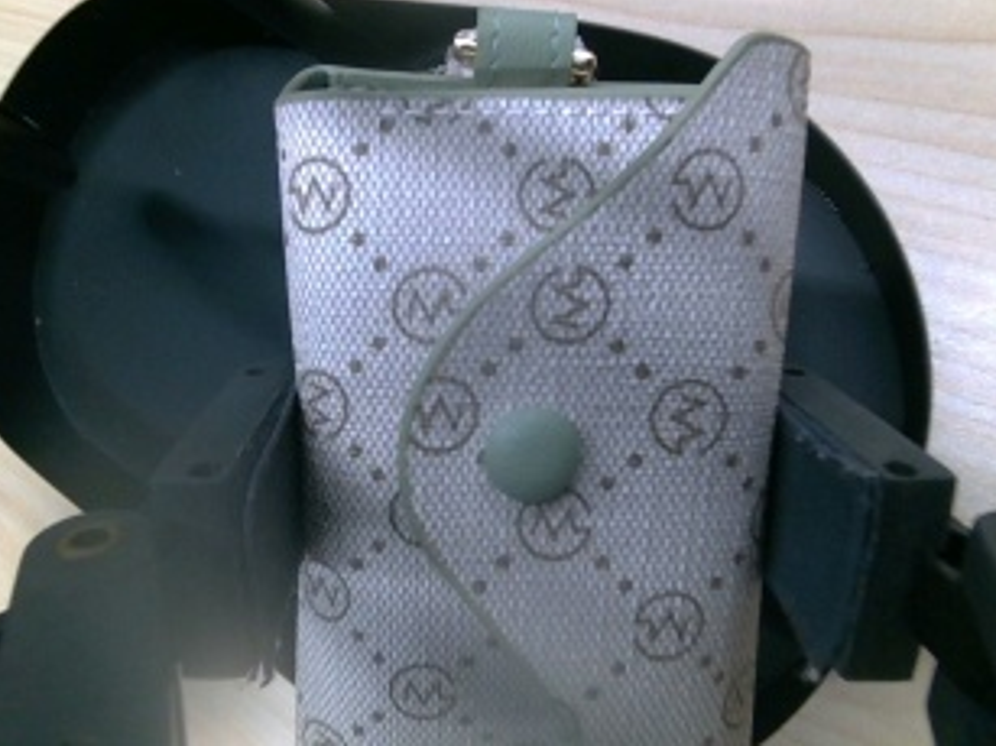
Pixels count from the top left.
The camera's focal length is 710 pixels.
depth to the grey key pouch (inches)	3
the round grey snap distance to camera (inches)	3
